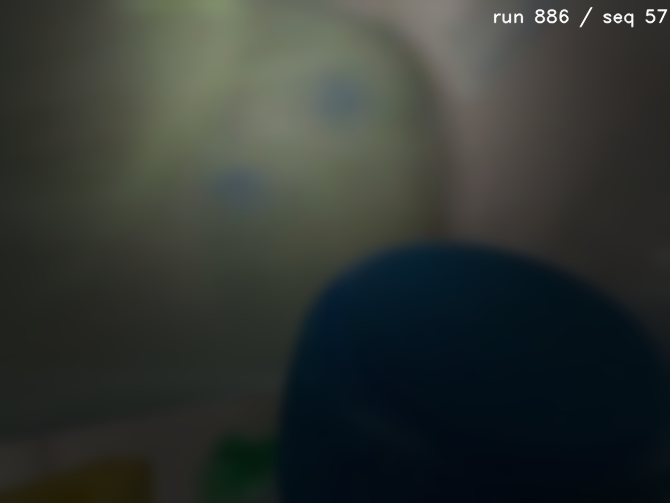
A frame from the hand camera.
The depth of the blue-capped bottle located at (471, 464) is 6.1 cm.
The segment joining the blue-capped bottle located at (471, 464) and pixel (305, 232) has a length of 30.7 cm.
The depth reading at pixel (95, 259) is 29.6 cm.
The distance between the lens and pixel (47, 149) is 27.1 cm.
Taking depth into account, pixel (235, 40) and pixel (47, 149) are 9.7 cm apart.
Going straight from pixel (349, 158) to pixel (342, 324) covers 31.2 cm.
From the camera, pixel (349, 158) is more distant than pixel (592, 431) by 31.6 cm.
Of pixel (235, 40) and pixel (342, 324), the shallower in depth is pixel (342, 324).
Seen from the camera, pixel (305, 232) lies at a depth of 36.6 cm.
